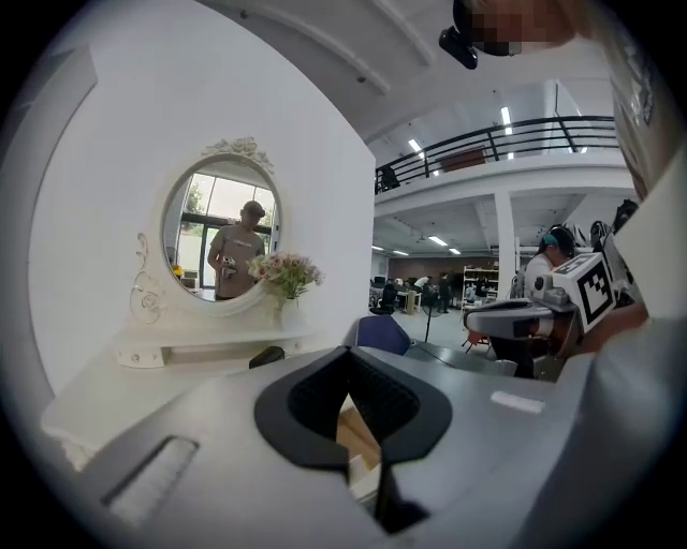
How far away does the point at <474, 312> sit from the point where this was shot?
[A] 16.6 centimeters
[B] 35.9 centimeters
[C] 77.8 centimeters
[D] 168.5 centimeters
A
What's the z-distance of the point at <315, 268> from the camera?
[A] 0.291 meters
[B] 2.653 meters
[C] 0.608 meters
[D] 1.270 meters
C
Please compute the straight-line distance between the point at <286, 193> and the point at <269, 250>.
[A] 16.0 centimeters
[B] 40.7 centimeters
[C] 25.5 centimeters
C
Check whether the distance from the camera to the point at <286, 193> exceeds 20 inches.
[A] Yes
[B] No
A
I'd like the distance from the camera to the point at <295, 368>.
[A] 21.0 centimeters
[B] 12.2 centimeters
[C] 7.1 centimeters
C
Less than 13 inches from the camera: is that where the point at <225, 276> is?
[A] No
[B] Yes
A
